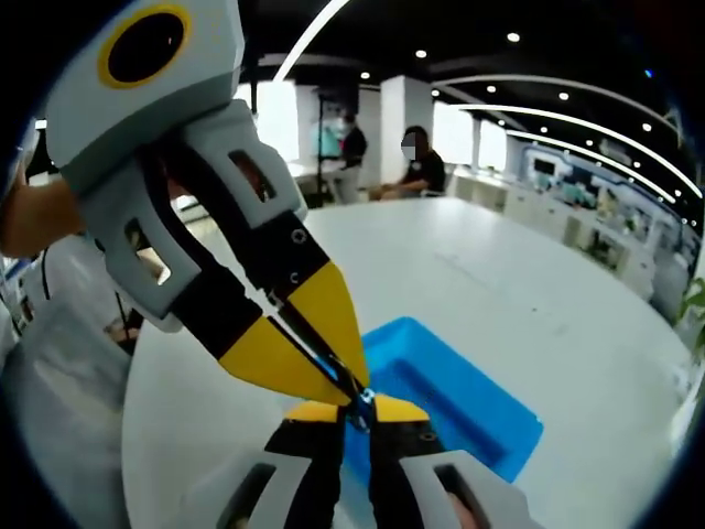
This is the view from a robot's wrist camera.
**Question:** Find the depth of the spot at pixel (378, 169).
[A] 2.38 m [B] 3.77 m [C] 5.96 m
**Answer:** B

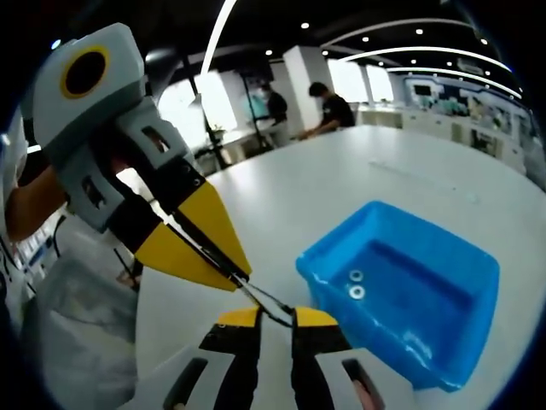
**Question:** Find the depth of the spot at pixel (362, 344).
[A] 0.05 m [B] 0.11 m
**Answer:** B

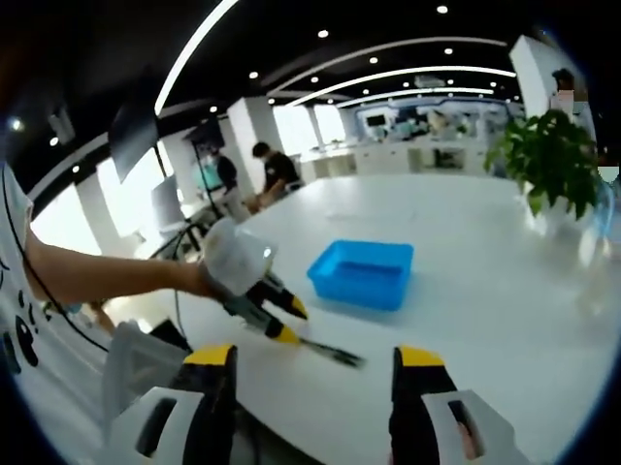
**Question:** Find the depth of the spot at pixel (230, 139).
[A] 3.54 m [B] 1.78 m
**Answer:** A

